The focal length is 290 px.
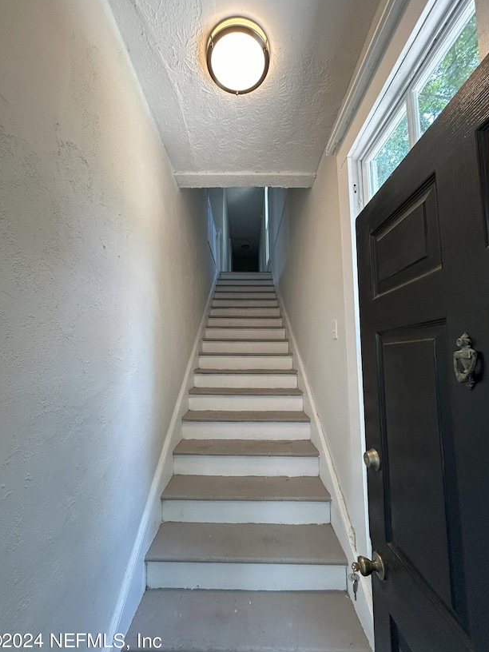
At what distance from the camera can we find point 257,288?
4259mm

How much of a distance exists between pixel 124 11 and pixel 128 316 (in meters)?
1.02

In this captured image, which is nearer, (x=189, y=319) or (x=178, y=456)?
(x=178, y=456)

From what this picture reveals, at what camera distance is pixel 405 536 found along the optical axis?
67 cm

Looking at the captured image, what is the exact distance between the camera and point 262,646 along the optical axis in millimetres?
1050

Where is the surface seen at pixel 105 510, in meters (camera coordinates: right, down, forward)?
(-0.46, 0.61, 0.95)

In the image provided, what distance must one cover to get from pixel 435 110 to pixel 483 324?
733 millimetres

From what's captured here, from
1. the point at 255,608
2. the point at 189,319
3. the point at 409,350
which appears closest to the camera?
the point at 409,350

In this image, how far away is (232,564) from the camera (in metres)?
1.30

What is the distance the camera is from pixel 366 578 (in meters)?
1.15

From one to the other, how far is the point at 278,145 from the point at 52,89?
115cm

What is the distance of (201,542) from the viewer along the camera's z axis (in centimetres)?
138

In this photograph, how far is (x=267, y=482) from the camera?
170 centimetres

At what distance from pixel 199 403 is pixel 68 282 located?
5.41ft

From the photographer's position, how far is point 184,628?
110 centimetres

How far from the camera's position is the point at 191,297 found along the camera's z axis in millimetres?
2599

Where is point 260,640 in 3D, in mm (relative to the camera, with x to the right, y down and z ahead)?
(57, 1164, 1066)

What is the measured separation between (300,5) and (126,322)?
1.21 metres

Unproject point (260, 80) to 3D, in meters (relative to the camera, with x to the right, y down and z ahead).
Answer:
(0.06, -0.94, 1.14)

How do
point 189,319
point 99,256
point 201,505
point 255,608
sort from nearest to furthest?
point 99,256
point 255,608
point 201,505
point 189,319

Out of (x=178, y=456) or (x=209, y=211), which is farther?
(x=209, y=211)

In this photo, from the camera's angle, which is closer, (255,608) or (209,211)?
(255,608)

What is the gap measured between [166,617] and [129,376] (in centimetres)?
97
